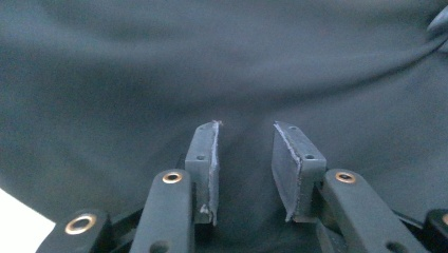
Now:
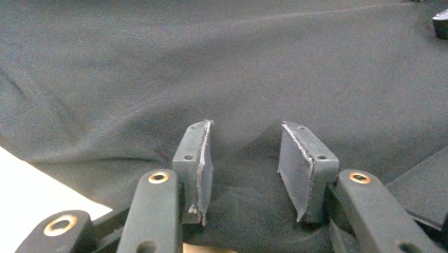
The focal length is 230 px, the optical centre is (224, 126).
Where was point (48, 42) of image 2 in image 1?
out of view
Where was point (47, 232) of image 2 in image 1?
on the gripper
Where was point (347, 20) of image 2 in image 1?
out of view
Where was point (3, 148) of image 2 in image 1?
out of view
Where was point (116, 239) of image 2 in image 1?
on the gripper
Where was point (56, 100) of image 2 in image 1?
out of view
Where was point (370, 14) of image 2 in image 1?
out of view
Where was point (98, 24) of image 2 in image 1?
out of view
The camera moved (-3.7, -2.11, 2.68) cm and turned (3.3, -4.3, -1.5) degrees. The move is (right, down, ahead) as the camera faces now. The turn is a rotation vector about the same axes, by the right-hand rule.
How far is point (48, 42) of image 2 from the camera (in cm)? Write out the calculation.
Same point in image 1: out of view, so can't triangulate
Estimated depth: about 14.6 cm
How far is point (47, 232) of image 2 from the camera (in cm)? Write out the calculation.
Same point in image 1: it moves with the camera, so can't triangulate
Estimated depth: about 5.3 cm
